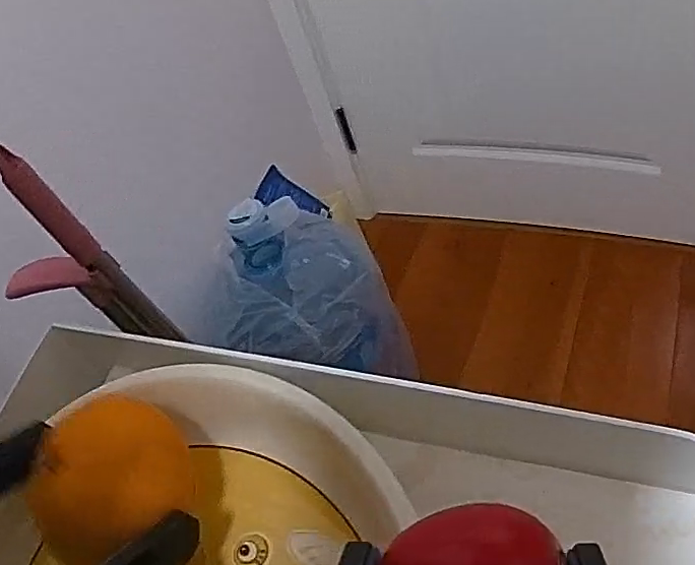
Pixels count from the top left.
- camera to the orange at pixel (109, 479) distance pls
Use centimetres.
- approximately 17.0 cm
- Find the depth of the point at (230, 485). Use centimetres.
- approximately 20.8 cm
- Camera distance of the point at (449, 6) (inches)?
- approximately 38.3 in
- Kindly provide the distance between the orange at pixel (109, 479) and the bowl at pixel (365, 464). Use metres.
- approximately 0.078 m
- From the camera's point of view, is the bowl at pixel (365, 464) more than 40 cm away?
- no
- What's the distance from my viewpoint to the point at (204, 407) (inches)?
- approximately 8.4 in
